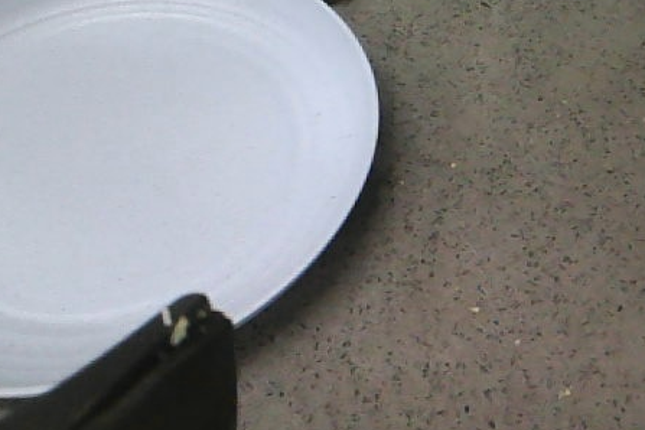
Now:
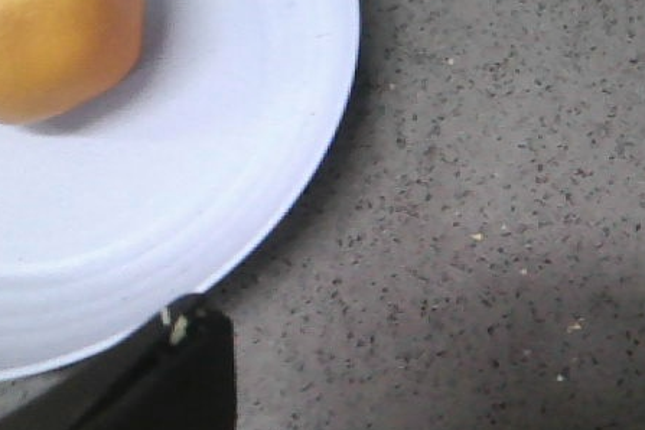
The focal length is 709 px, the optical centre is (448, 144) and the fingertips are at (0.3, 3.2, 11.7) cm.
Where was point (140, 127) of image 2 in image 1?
[182, 204]
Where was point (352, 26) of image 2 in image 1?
[372, 127]
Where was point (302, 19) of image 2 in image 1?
[327, 125]
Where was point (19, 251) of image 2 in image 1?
[62, 303]
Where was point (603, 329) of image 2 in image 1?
[592, 397]
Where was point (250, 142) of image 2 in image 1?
[276, 220]
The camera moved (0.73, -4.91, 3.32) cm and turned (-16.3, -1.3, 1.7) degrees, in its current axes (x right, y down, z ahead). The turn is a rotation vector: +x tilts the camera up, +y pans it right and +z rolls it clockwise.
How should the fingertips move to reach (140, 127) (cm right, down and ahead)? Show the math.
Match in image 1: (182, 204)
Lens distortion: small
Without the rotation = (182, 204) rotated by (16.3, 1.3, -1.7) degrees = (195, 8)
Disparity in y = 8 − 127 = -119 px
Pixels from centre = 8 − 144 = -136 px
Depth = (focal length × move down − pixels from centre × move ahead) / disparity = (709 × (-4.91) − (-136) × 3.32) / (-119) = (-3481.19 − (-451.52)) / (-119) = -3029.67 / (-119) = 25.5 cm
Right of the camera = (x − centre x) × depth / focal length = (140 − 448) × 25.5 / 709 = -11.1 cm
Down from the camera = (y − centre y) × depth / focal length = (127 − 144) × 25.5 / 709 = -0.6 cm
From the fingertips = (right, down, depth) − fingertips = (-11.1, -0.6, 25.5) − (0.3, 3.2, 11.7) = (-11.4, -3.8, 13.8) cm
Would closing now pinch that exact spot? no
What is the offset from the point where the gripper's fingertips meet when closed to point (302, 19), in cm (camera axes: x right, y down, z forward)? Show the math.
Match in image 1: (327, 125)
Lens distortion: small
Without the rotation = (327, 125) rotated by (16.3, 1.3, -1.7) degrees = (334, -80)
Disparity in y = -80 − 19 = -99 px
Pixels from centre = -80 − 144 = -224 px
Depth = (focal length × move down − pixels from centre × move ahead) / disparity = (709 × (-4.91) − (-224) × 3.32) / (-99) = (-3481.19 − (-743.68)) / (-99) = -2737.51 / (-99) = 27.7 cm
Right of the camera = (x − centre x) × depth / focal length = (302 − 448) × 27.7 / 709 = -5.7 cm
Down from the camera = (y − centre y) × depth / focal length = (19 − 144) × 27.7 / 709 = -4.9 cm
From the fingertips = (right, down, depth) − fingertips = (-5.7, -4.9, 27.7) − (0.3, 3.2, 11.7) = (-6.0, -8.1, 16.0) cm
Would closing now pinch that exact spot? no
